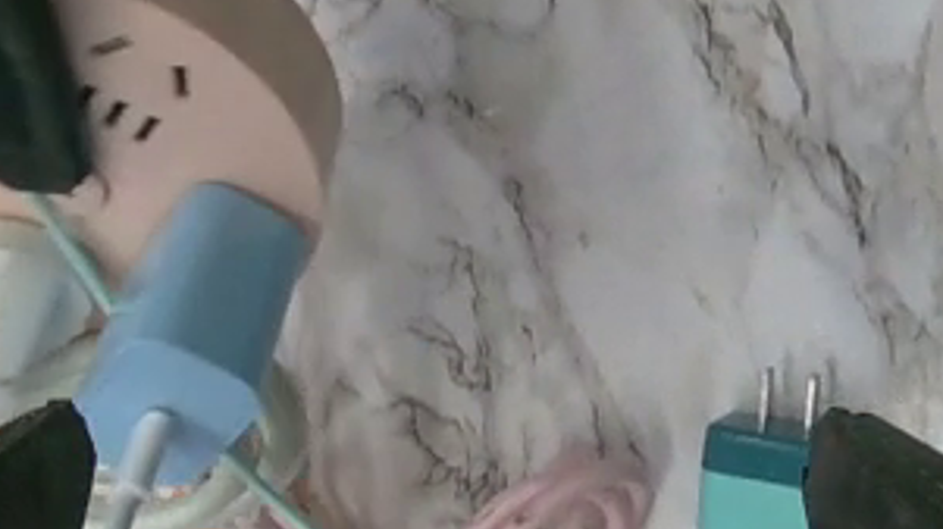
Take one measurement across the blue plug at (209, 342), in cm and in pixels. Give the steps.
Real size: about 3.0 cm
Opposite edges: (119, 303), (269, 368)
Size in the image = sqrt((269 - 119)^2 + (368 - 303)^2) = 163 px
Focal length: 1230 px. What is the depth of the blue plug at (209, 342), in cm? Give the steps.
Distance = focal length * real size / size in the image = 1230 * 3.0 / 163 = 22.6 cm
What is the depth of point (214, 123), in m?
0.228
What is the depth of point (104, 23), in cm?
21.2
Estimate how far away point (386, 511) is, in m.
0.419
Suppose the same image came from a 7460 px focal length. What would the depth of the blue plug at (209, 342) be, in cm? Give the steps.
Distance = focal length * real size / size in the image = 7460 * 3.0 / 163 = 137.3 cm
